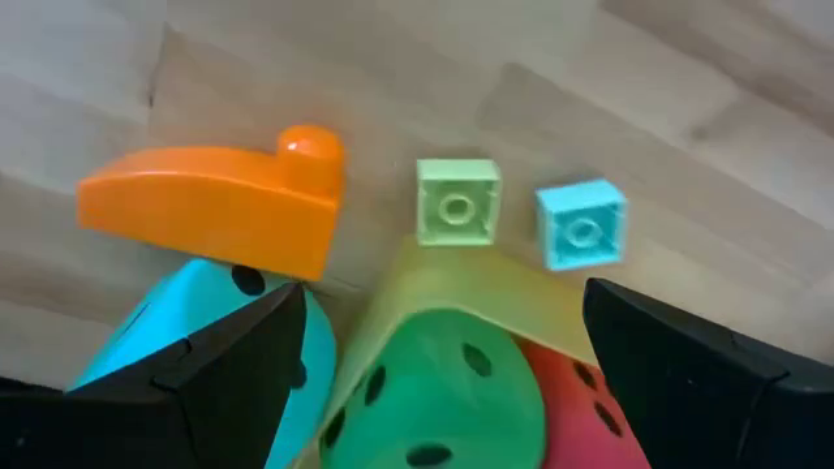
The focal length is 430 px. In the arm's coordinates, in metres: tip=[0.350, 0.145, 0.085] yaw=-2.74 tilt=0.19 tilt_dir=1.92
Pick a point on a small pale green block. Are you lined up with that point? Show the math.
Small pale green block: pixel (459, 183)
Going straight down, the gripper lands at: (444, 185)
Offset right in the picture ~ 0.006 m
Offset up in the picture ~ 0.001 m
Picture right, in the arm's axes = (cos(yaw), sin(yaw)) = (cos(-2.74), sin(-2.74)) = (-0.920, -0.391)
Picture up, in the arm's axes = (-sin(yaw), cos(yaw)) = (0.391, -0.920)
Move = offset right * picture right + offset up * picture up = 0.006 * (-0.920, -0.391) + 0.001 * (0.391, -0.920) = (-0.005, -0.003) m
Target = tip + move = (0.350, 0.145) + (-0.005, -0.003) = (0.345, 0.142) m
Distance to move = sqrt((-0.005)**2 + (-0.003)**2) = 0.006 m
Lined up (within 0.02 m)? 0.006 < 0.02, so yes
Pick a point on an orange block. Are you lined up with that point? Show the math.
Orange block: pixel (232, 206)
Going straight down, the gripper lands at: (444, 185)
Offset right in the picture ~ -0.080 m
Offset up in the picture ~ -0.003 m
Picture right, in the arm's axes = (cos(yaw), sin(yaw)) = (cos(-2.74), sin(-2.74)) = (-0.920, -0.391)
Picture up, in the arm's axes = (-sin(yaw), cos(yaw)) = (0.391, -0.920)
Move = offset right * picture right + offset up * picture up = -0.080 * (-0.920, -0.391) + (-0.003) * (0.391, -0.920) = (0.072, 0.034) m
Target = tip + move = (0.350, 0.145) + (0.072, 0.034) = (0.422, 0.179) m
Distance to move = sqrt(0.072**2 + 0.034**2) = 0.080 m
Lined up (within 0.02 m)? 0.080 >= 0.02, so no
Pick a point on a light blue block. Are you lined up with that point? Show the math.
Light blue block: pixel (580, 207)
Going straight down, the gripper lands at: (444, 185)
Offset right in the picture ~ 0.057 m
Offset up in the picture ~ -0.010 m
Picture right, in the arm's axes = (cos(yaw), sin(yaw)) = (cos(-2.74), sin(-2.74)) = (-0.920, -0.391)
Picture up, in the arm's axes = (-sin(yaw), cos(yaw)) = (0.391, -0.920)
Move = offset right * picture right + offset up * picture up = 0.057 * (-0.920, -0.391) + (-0.010) * (0.391, -0.920) = (-0.056, -0.013) m
Target = tip + move = (0.350, 0.145) + (-0.056, -0.013) = (0.294, 0.132) m
Distance to move = sqrt((-0.056)**2 + (-0.013)**2) = 0.057 m
Lined up (within 0.02 m)? 0.057 >= 0.02, so no
